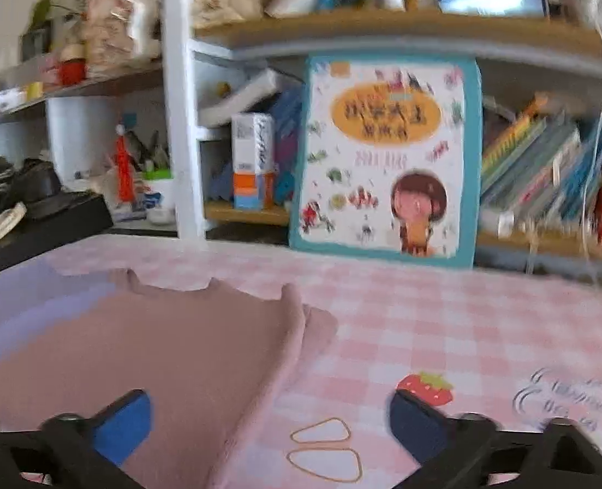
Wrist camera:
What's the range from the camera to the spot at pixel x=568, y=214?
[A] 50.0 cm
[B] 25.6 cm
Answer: [A]
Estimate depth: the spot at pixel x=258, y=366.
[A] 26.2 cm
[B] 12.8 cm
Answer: [A]
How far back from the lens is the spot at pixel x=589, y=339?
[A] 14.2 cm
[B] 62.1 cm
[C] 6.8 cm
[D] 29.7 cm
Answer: [D]
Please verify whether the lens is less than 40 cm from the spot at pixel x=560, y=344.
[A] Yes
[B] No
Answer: [A]
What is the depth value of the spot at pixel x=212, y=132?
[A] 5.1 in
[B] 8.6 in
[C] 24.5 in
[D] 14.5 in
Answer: [C]
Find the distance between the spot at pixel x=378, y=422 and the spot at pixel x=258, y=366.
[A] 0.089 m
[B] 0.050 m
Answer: [A]
